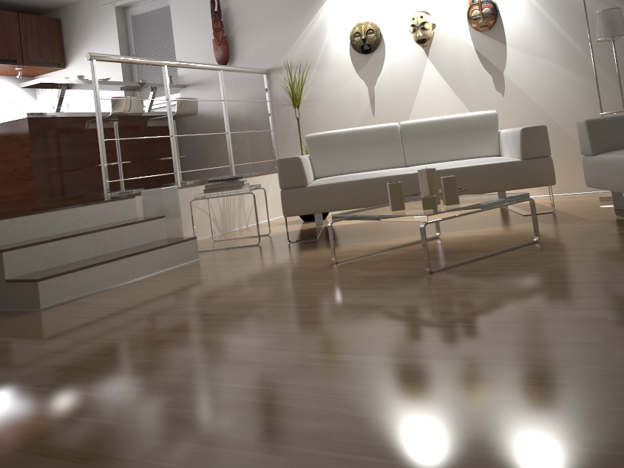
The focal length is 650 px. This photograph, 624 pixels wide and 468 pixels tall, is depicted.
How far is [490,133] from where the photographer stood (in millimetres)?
4773

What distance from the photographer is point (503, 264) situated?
2913 millimetres

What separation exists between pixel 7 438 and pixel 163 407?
14.5 inches

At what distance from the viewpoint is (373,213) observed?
326 cm

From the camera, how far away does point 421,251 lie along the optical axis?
3511 millimetres

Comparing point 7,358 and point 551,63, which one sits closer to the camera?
point 7,358

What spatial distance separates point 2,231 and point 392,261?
2.11 m

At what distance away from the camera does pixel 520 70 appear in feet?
17.2

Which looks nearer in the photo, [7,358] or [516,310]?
[516,310]

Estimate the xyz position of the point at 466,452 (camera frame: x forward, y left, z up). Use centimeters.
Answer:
(130, -28, -39)

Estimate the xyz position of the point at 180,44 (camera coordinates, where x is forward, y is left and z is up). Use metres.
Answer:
(6.89, 1.45, 2.07)

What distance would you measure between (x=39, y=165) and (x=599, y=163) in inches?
173

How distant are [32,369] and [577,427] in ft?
5.46

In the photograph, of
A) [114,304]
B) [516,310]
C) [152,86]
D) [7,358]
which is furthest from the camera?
[152,86]

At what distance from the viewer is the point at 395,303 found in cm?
246

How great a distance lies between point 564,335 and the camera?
188 cm

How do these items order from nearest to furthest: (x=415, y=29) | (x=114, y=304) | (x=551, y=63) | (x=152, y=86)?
(x=114, y=304) < (x=551, y=63) < (x=415, y=29) < (x=152, y=86)

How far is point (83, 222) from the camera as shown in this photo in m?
4.05

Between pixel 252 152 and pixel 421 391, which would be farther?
pixel 252 152

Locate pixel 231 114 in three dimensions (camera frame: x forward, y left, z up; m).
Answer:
(6.70, 0.84, 1.24)

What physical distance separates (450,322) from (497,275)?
67 cm

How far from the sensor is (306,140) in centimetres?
493

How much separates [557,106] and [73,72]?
566 centimetres
